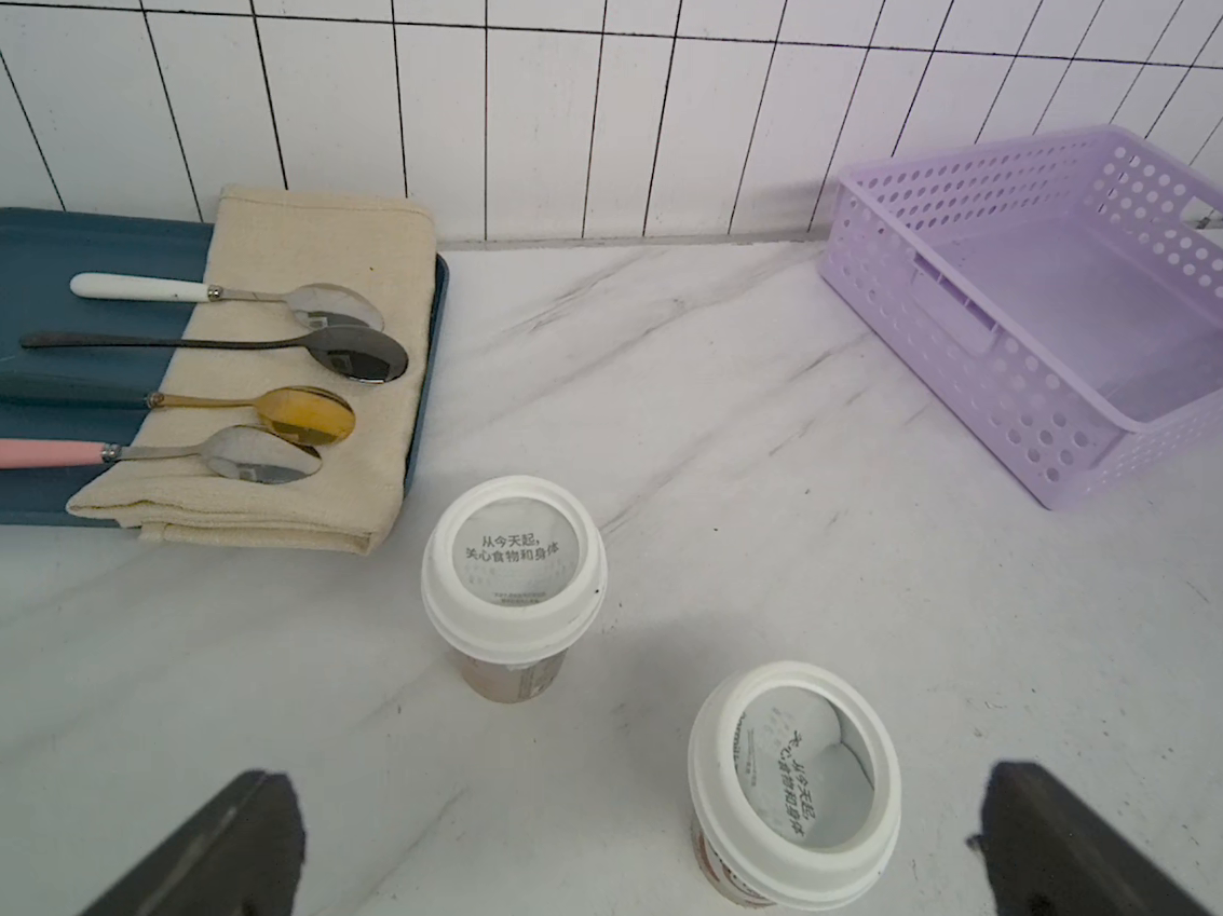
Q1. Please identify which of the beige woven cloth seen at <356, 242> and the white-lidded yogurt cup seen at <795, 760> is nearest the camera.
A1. I'd say the white-lidded yogurt cup.

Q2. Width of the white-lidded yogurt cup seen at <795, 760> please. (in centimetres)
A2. The white-lidded yogurt cup seen at <795, 760>: about 7.0 centimetres.

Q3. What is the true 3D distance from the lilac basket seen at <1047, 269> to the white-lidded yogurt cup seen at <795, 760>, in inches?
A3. approx 20.8 inches

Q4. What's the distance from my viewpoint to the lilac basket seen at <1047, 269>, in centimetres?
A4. The lilac basket seen at <1047, 269> sits about 62.1 centimetres away.

